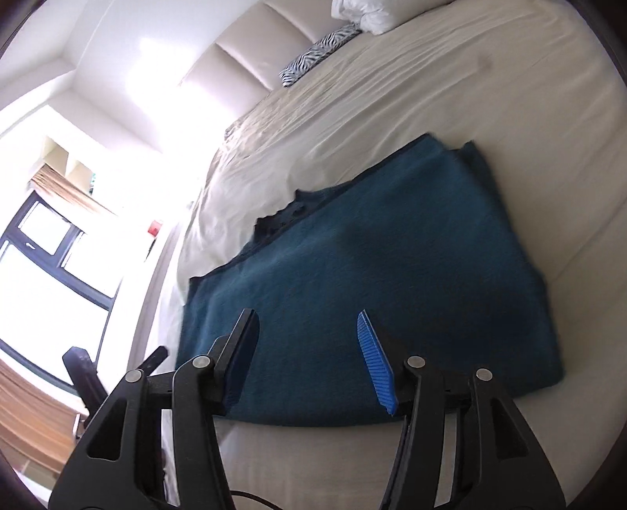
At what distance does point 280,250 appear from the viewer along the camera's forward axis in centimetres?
30.5

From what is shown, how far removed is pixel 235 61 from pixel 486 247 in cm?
189.3

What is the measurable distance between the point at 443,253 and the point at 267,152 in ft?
1.846

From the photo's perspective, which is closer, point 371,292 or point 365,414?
point 365,414

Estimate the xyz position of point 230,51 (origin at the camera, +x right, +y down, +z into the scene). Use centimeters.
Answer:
(-56.6, -140.8, 119.9)

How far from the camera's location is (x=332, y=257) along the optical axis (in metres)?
0.232

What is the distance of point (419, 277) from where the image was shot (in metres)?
0.162

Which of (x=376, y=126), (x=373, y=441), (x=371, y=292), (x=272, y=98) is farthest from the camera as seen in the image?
(x=272, y=98)

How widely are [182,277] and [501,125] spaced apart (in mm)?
704

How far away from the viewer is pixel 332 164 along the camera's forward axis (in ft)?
1.090

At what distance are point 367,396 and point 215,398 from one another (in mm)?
117

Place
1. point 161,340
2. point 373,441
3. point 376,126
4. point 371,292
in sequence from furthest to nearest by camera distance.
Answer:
point 161,340 → point 376,126 → point 371,292 → point 373,441

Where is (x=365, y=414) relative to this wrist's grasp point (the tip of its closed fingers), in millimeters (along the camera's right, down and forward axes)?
(36, 74, 7)

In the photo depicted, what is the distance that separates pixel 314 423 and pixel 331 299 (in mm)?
107

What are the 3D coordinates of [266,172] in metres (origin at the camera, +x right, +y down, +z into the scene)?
(-0.099, -0.178, 0.516)

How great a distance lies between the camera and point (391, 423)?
0.124m

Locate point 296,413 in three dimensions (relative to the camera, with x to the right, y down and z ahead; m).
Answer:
(-0.012, 0.133, 0.169)

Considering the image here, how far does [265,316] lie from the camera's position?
25.7 centimetres

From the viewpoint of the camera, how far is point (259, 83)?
141.7cm

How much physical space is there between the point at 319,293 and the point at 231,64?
6.068 ft

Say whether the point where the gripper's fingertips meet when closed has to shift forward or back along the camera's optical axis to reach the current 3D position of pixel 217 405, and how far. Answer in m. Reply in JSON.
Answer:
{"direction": "back", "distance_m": 0.067}

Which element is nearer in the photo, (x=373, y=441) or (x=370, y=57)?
(x=373, y=441)

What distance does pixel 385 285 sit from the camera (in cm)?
17.9

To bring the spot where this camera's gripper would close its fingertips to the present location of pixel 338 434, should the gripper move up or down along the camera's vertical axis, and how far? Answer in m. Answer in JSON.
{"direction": "down", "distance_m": 0.097}

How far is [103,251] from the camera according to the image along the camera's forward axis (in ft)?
6.826

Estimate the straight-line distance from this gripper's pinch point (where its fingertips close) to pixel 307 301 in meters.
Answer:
0.099

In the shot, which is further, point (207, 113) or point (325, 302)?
point (207, 113)
